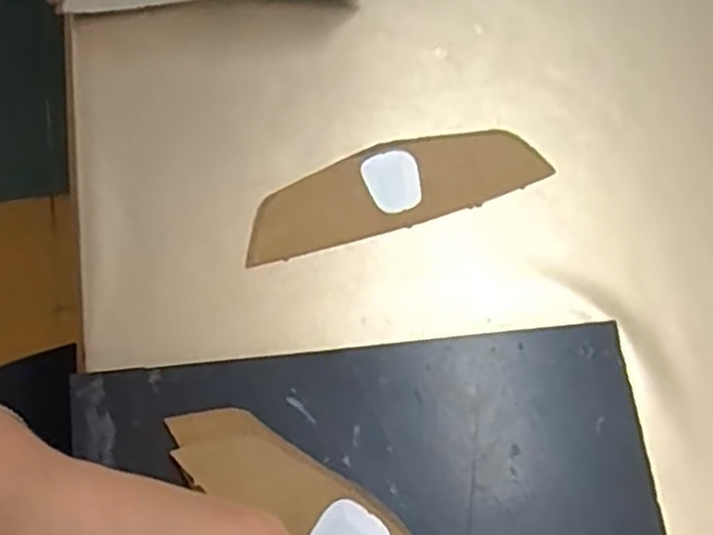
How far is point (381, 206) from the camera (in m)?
0.451
